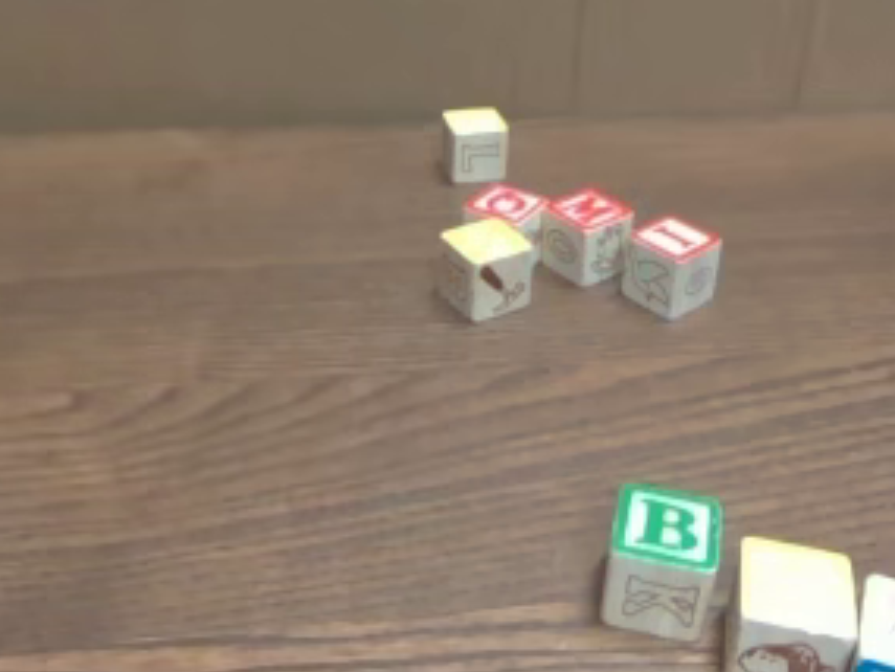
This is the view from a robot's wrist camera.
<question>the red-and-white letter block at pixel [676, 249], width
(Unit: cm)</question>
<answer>My estimate is 4.0 cm.</answer>
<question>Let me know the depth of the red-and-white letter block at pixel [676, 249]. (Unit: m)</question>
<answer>Estimated at 0.427 m.</answer>
